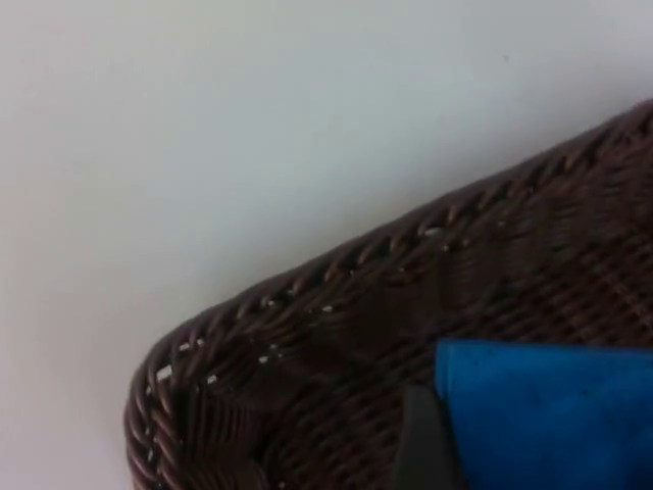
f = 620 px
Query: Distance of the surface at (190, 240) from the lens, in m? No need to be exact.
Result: 0.28 meters.
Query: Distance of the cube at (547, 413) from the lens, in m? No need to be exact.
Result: 0.10 meters.
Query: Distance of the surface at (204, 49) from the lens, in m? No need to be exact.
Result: 0.30 meters.
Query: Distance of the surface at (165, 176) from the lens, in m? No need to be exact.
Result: 0.28 meters.
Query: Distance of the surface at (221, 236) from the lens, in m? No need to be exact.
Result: 0.28 meters.
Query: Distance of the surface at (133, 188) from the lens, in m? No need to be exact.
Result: 0.28 meters.
